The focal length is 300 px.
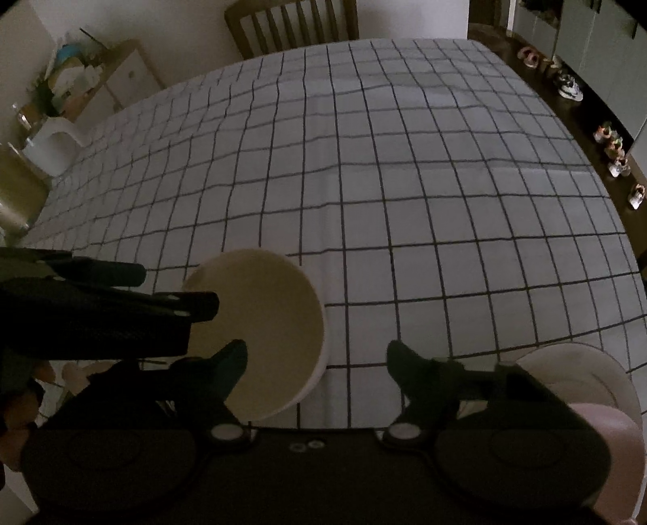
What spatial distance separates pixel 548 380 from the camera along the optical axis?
15.2cm

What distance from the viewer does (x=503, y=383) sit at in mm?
72

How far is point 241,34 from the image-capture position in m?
0.78

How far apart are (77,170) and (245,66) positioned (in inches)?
14.95

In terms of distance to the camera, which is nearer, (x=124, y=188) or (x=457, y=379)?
(x=457, y=379)

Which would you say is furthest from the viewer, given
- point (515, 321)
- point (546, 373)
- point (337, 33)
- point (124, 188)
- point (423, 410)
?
point (337, 33)

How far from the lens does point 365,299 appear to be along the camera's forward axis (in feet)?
0.75

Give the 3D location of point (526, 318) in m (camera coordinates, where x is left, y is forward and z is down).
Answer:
(-0.166, 0.196, 0.035)

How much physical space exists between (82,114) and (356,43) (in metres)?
0.77

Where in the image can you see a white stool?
[53,145]

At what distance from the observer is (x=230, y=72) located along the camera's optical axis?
0.43 metres

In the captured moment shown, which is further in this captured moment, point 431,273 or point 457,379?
point 431,273

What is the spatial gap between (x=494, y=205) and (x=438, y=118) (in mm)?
132

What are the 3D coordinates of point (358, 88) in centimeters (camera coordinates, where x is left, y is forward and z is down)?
(-5.4, 33.7, -24.4)

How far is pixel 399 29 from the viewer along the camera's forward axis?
829 millimetres

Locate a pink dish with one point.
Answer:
[610,435]

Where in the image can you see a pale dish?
(582, 375)

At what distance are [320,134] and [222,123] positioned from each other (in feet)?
0.48

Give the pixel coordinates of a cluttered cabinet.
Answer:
(81, 81)

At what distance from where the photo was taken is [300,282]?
173mm

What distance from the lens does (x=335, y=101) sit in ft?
1.10
